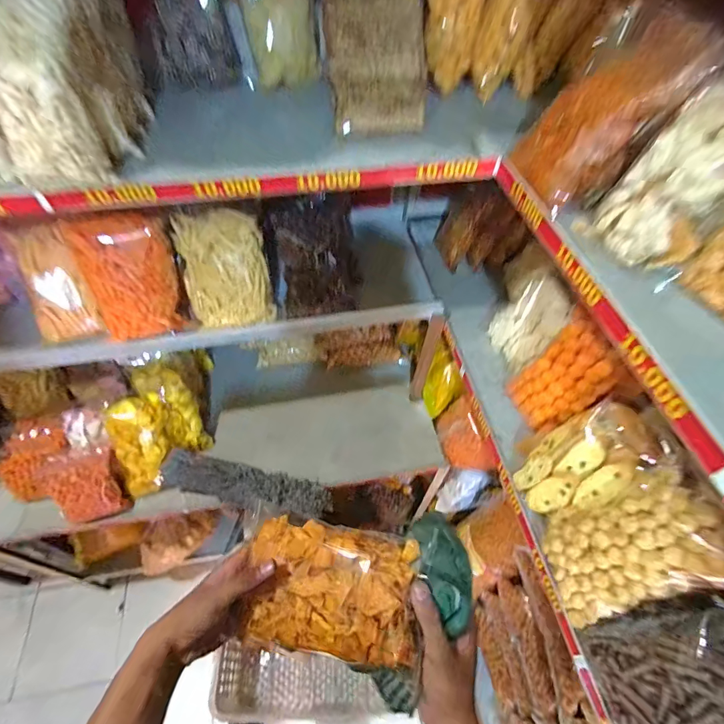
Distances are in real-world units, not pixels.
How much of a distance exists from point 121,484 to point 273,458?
36.7 centimetres

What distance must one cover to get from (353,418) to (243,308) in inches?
18.84

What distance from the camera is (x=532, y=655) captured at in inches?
32.56

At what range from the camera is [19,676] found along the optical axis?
112.7cm

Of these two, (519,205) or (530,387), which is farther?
(530,387)

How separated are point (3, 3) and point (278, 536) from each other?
63.1 centimetres

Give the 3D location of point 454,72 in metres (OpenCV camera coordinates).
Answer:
(0.154, -0.482, 0.710)

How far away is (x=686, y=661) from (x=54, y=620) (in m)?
1.572

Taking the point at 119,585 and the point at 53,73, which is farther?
the point at 119,585

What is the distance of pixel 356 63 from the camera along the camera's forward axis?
2.045 feet

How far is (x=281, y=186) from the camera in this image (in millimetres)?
580

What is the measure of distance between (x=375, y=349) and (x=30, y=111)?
32.70 inches

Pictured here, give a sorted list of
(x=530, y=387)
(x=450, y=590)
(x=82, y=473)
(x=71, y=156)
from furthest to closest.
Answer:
(x=82, y=473)
(x=530, y=387)
(x=71, y=156)
(x=450, y=590)

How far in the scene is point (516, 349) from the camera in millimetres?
802

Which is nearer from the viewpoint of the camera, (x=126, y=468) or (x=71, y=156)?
(x=71, y=156)

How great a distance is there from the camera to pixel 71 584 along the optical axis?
1248mm

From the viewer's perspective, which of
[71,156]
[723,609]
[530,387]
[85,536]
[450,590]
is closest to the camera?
[450,590]

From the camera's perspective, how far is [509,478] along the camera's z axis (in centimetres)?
67.7

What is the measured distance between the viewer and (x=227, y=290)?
0.782 m

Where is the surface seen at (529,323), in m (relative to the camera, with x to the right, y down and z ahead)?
(0.317, -0.072, 0.791)

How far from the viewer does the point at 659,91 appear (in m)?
0.432

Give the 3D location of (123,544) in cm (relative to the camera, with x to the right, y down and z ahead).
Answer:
(-75.4, 57.7, 126.2)

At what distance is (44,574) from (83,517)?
710 mm
